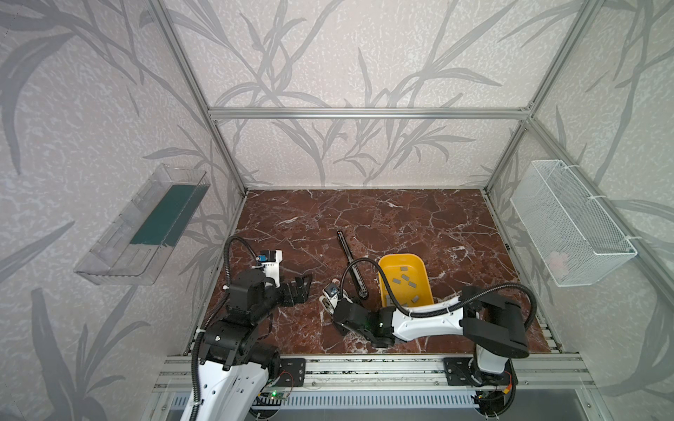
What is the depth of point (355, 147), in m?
1.116
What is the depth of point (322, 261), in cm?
99.3
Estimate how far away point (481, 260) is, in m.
1.001
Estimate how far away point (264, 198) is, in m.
1.204
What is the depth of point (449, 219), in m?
1.131
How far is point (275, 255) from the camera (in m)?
0.643
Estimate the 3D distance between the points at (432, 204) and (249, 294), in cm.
90.1
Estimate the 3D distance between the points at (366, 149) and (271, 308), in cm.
75.9
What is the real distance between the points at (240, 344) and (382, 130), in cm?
87.5
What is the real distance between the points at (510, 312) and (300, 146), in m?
0.935
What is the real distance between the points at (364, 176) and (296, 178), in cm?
32.8
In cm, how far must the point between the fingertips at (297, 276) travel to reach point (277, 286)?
10.5
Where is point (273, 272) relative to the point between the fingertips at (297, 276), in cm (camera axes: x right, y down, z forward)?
-3.9, -3.3, -9.4
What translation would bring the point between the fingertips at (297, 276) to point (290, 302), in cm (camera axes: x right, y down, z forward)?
0.3, 3.9, -10.1
